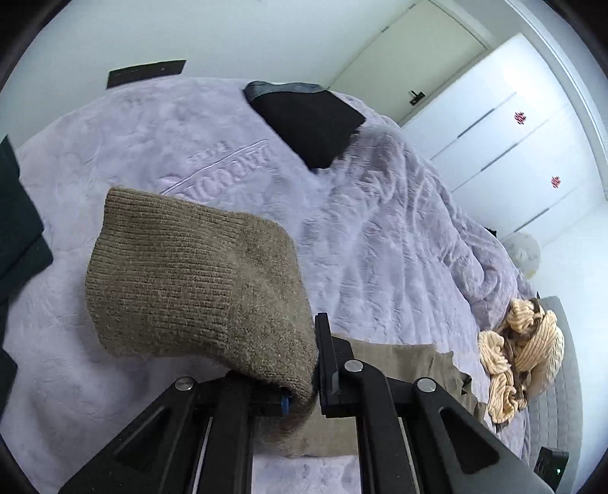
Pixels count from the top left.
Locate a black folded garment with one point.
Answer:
(307, 122)
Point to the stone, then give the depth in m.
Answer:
I don't see the stone anywhere in the frame.
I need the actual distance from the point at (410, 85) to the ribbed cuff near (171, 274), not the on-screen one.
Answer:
Looks like 2.657 m.
